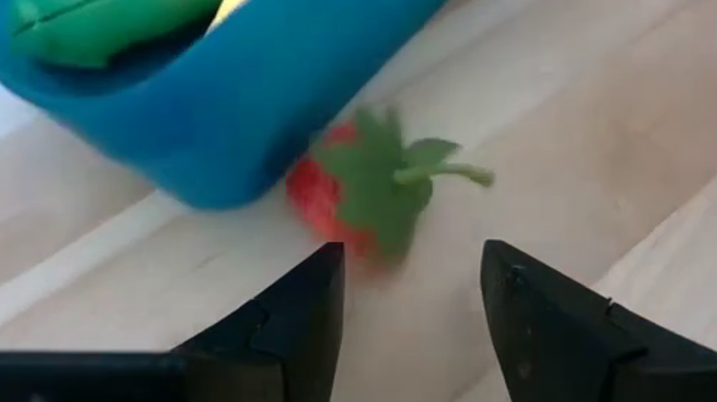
**What is the distance between the camera and the point at (78, 113)? Round it.**
about 3 in

**For this image, determine the depth of the point at (214, 229). Round it.**
about 5 in

**Give me the range from the camera to the point at (623, 61). Round it.**
about 6 in

**camera to the point at (352, 28) distance pls
Round it.**
about 4 in

**Depth estimate for the point at (649, 147), please. Round it.**
about 5 in

**Which is the more faraway one, the point at (221, 153) or the point at (103, 107)?**
the point at (221, 153)

**What distance is there between the point at (649, 147) and the point at (78, 113)? Round it.**
about 6 in

